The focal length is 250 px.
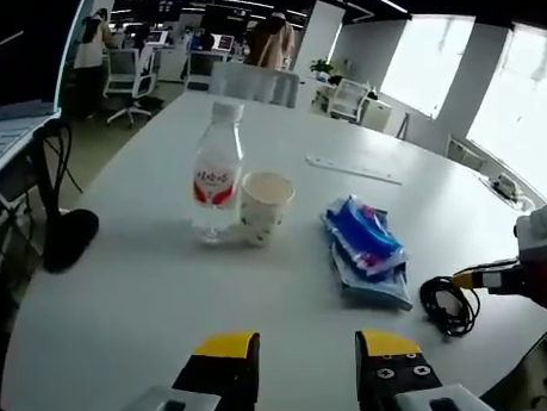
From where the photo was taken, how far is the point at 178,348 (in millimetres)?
196

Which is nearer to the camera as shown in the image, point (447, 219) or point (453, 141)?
point (447, 219)

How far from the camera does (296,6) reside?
4.66 m

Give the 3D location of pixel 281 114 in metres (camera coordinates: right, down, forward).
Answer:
(0.026, -0.359, 0.955)

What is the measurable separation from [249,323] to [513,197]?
1880 millimetres

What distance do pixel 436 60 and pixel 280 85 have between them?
3.37 metres

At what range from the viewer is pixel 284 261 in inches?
12.65

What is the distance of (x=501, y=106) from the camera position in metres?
1.78

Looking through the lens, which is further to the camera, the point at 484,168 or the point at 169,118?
the point at 484,168

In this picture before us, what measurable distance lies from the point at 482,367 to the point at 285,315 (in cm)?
29.7

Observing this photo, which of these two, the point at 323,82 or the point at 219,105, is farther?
the point at 323,82

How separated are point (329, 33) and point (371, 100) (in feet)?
9.62

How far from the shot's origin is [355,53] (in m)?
5.02

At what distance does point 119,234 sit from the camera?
29.0 centimetres

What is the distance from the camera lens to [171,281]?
25.6cm

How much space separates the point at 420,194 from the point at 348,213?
40.0 cm

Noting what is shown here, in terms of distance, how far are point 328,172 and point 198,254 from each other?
39.4 centimetres

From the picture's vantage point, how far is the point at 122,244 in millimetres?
278

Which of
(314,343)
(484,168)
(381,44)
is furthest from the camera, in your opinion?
(381,44)

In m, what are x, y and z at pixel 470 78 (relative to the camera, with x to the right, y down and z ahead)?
(2.407, -1.718, 2.165)

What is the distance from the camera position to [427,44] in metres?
2.96

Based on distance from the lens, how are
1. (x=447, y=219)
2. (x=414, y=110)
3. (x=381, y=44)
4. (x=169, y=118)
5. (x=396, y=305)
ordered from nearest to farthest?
(x=396, y=305), (x=447, y=219), (x=169, y=118), (x=414, y=110), (x=381, y=44)

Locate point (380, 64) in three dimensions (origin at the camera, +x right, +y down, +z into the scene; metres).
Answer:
(2.025, -2.872, 4.137)
